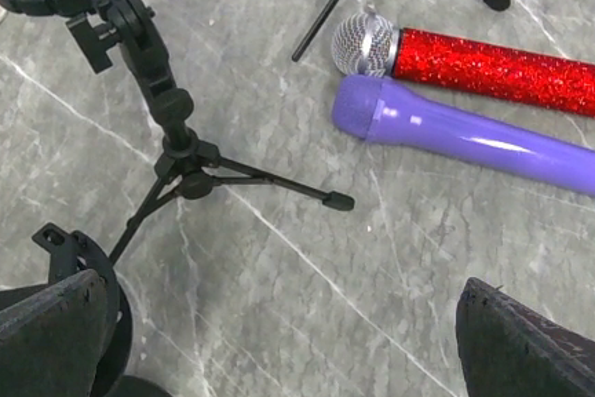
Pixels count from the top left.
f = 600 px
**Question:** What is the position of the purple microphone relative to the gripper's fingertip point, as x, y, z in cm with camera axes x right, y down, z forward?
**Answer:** (6.0, -9.0, 27.1)

